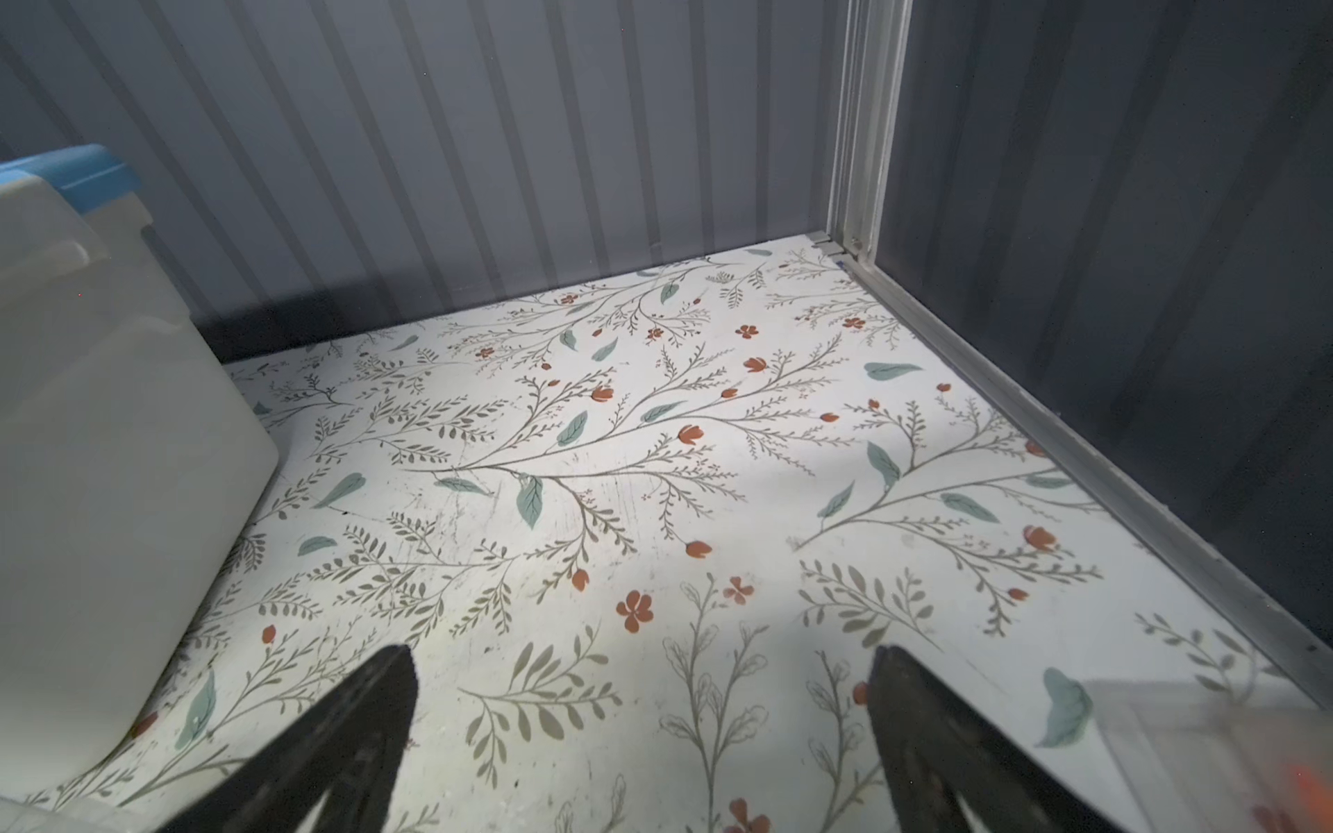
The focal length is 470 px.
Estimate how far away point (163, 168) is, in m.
0.39
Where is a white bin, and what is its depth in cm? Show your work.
Position in the image: (136, 446)
Edges: (138, 201), (138, 711)
Span in the image = 711 - 201 = 510 px
Physical span ≈ 22.9 cm
Distance from the camera = focal length * physical span / span in the image = 470 * 22.9 / 510 = 21.1 cm
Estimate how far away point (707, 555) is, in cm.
21.8
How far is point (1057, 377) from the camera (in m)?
0.30
